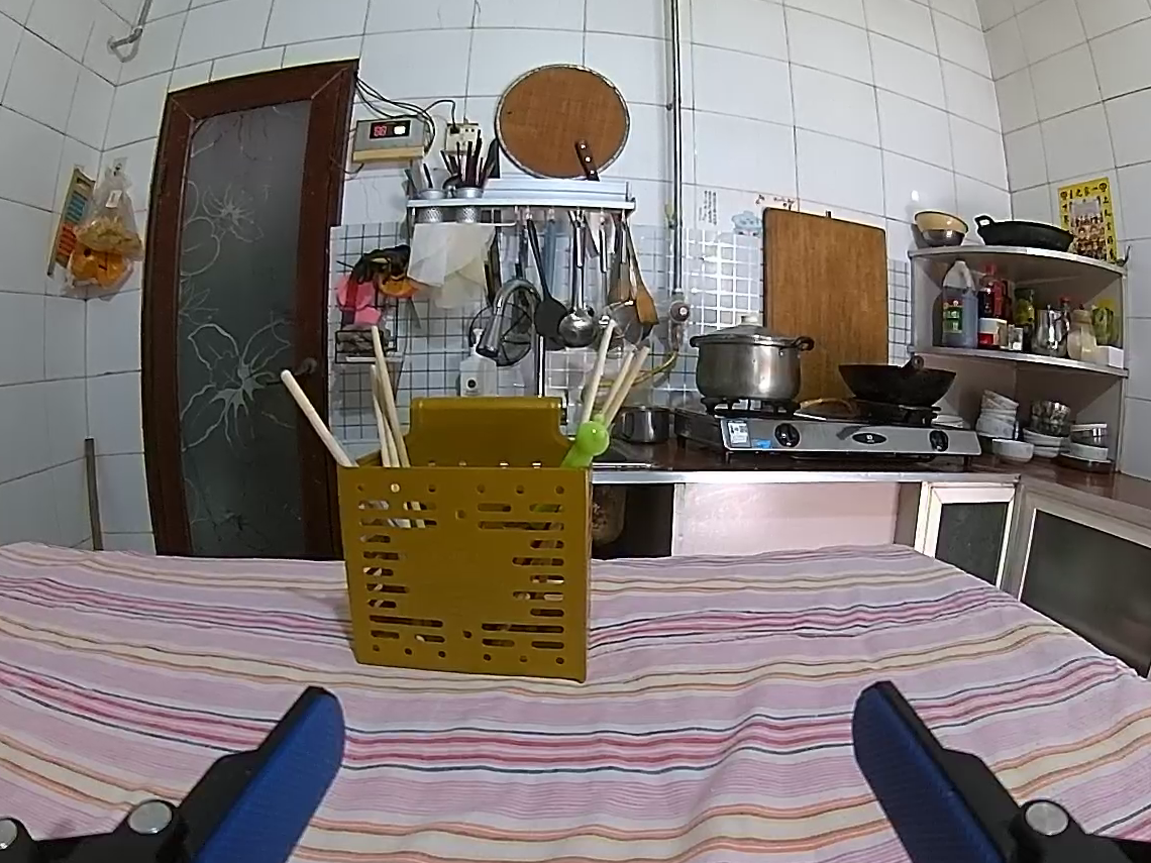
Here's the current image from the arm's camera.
Q1. From the camera's view, does the pot at (741, 359) sit to the right or to the left of the dark wok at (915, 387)? Return JSON.
A1. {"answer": "left"}

Q2. In the robot's view, is the pot at (741, 359) narrower than 11 cm? Return JSON.
A2. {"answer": false}

